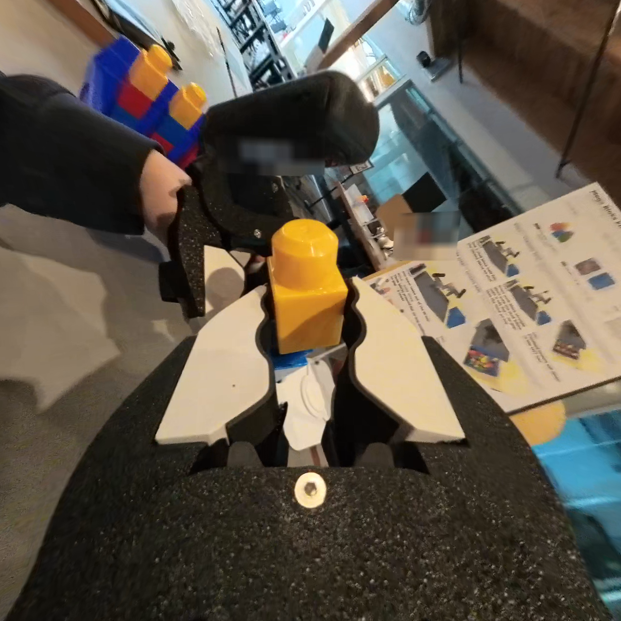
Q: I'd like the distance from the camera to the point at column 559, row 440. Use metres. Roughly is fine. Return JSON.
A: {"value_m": 2.92}
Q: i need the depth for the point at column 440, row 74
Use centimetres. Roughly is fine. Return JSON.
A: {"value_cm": 442}
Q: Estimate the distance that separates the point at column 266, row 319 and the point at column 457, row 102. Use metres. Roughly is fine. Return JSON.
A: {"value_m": 5.77}
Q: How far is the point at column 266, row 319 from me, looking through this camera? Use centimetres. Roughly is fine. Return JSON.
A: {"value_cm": 10}
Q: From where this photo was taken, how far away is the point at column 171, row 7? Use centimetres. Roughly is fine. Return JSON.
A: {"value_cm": 80}
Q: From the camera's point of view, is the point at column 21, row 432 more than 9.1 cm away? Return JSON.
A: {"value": true}
